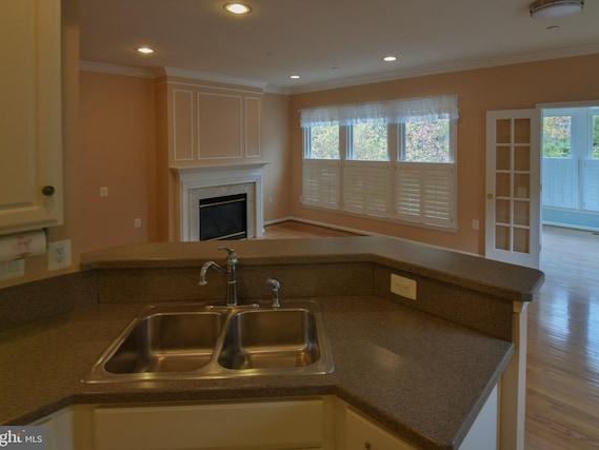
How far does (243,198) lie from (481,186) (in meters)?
3.60

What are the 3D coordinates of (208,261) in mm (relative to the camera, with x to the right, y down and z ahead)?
(-365, 149, 1656)

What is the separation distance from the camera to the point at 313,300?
5.75 ft

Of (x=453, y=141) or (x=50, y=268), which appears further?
(x=453, y=141)

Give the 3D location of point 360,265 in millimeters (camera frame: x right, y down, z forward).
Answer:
(275, 180, 1826)

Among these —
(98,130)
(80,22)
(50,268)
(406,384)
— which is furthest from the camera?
(98,130)

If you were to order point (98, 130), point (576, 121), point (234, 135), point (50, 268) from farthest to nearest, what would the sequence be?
point (576, 121) → point (234, 135) → point (98, 130) → point (50, 268)

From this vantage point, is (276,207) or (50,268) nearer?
(50,268)

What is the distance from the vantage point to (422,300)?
5.35 ft

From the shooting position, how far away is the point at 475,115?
529 centimetres

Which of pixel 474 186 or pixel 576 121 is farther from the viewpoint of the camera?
pixel 576 121

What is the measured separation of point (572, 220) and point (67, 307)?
8.68m

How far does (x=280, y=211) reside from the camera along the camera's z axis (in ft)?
26.7

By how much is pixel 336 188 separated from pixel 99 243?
390 centimetres

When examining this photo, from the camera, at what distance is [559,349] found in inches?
119

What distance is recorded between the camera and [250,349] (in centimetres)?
163

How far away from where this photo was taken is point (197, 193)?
5941 millimetres

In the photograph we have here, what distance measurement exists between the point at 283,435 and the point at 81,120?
5153 millimetres

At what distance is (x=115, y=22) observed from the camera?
11.7ft

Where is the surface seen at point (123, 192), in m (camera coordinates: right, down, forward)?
(-2.41, -0.45, 5.66)

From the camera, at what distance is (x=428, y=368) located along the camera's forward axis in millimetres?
1187

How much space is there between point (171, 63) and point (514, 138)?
4.38 metres

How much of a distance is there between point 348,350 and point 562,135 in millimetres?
8525
